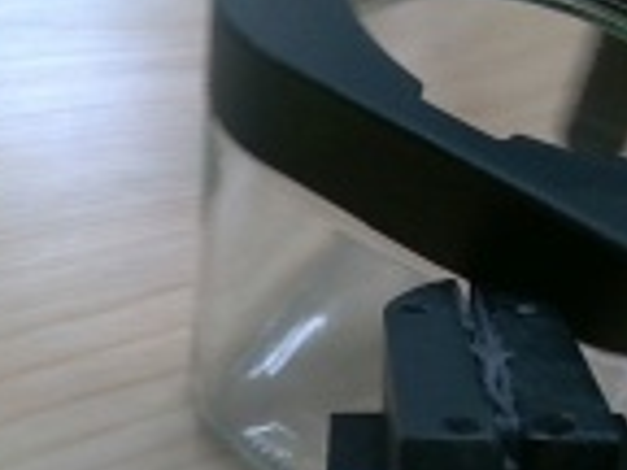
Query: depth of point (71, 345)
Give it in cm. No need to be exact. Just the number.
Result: 17
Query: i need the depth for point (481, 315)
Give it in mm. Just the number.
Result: 99
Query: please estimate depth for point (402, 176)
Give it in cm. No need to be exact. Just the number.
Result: 11
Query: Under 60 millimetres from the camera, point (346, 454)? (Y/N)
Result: N
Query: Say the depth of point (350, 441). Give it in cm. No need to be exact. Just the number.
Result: 9
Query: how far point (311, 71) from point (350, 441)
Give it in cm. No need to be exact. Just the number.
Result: 4
